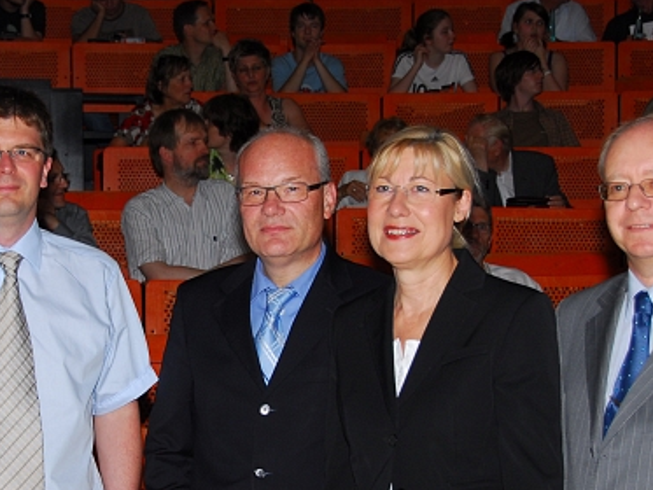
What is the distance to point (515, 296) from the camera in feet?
7.02

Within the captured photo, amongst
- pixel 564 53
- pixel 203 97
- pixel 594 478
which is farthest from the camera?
pixel 564 53

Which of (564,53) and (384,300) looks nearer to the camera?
(384,300)

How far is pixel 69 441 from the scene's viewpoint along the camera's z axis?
225 cm

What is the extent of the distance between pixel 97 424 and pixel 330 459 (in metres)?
0.48

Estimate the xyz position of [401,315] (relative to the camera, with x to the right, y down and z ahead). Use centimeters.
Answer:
(13, 12, 224)

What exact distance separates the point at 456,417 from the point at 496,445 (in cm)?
8

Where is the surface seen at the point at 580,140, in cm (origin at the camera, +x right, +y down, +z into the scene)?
(134, -55, 692)

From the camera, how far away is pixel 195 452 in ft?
7.75

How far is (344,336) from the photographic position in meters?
2.26

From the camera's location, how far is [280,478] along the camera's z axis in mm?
2257

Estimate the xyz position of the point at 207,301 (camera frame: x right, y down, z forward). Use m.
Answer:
(-0.23, 0.11, 2.44)

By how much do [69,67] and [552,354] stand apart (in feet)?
17.0

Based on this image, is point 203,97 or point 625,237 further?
point 203,97

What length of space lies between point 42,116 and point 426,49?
5.00 m

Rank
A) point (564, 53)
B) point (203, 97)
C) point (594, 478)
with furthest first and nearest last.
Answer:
point (564, 53) > point (203, 97) > point (594, 478)

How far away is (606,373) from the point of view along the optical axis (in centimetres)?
215

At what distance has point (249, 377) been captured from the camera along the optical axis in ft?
7.64

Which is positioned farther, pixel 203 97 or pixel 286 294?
pixel 203 97

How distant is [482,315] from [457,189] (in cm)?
23

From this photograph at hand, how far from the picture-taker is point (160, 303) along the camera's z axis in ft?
13.4

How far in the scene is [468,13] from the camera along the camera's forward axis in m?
8.43

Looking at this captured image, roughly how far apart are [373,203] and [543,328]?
1.16ft
